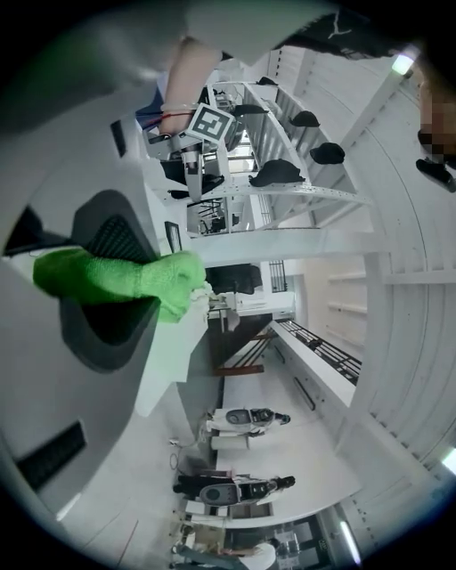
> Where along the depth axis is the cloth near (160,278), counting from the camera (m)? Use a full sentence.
The cloth near (160,278) lies at roughly 0.09 m from the camera.
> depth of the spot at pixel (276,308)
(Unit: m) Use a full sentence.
As far as I can tell, the spot at pixel (276,308) is 2.93 m from the camera.
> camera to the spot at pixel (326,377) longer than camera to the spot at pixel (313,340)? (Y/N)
N
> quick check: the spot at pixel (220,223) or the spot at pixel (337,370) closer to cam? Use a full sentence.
Depth-wise, of the spot at pixel (220,223) and the spot at pixel (337,370), the nearer is the spot at pixel (337,370).
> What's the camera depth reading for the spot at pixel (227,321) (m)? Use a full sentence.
The spot at pixel (227,321) has a depth from the camera of 2.77 m.
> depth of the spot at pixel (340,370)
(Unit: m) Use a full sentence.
The z-distance from the camera to the spot at pixel (340,370) is 2.36 m.
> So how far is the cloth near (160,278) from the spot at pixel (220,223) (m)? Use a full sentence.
The spot at pixel (220,223) lies at a distance from the cloth near (160,278) of about 4.09 m.
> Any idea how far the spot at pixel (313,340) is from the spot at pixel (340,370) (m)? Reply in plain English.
Straight-line distance, the spot at pixel (313,340) to the spot at pixel (340,370): 1.81 m.
